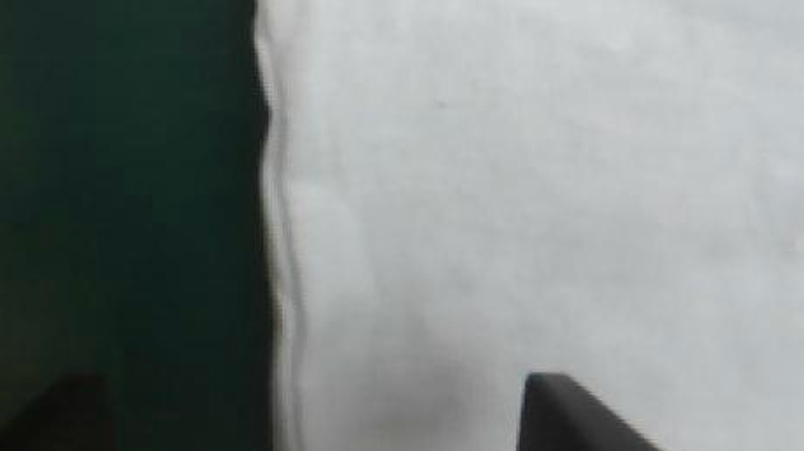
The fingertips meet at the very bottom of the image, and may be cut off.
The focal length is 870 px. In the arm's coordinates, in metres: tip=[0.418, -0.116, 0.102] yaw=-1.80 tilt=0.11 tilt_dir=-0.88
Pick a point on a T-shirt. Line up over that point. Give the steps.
T-shirt: pixel (573, 62)
Spot straight below the gripper: (312, 354)
Error right in the picture ~ 0.042 m
Error up in the picture ~ 0.047 m
Picture right, in the arm's axes = (cos(yaw), sin(yaw)) = (cos(-1.80), sin(-1.80)) = (-0.227, -0.974)
Picture up, in the arm's axes = (-sin(yaw), cos(yaw)) = (0.974, -0.227)
Move = error right * picture right + error up * picture up = 0.042 * (-0.227, -0.974) + 0.047 * (0.974, -0.227) = (0.036, -0.052) m
Goal = tip + move = (0.418, -0.116) + (0.036, -0.052) = (0.454, -0.168) m
Distance to move = sqrt(0.036**2 + (-0.052)**2) = 0.063 m
Lined up before moving (within 0.02 m)? 0.063 >= 0.02, so no
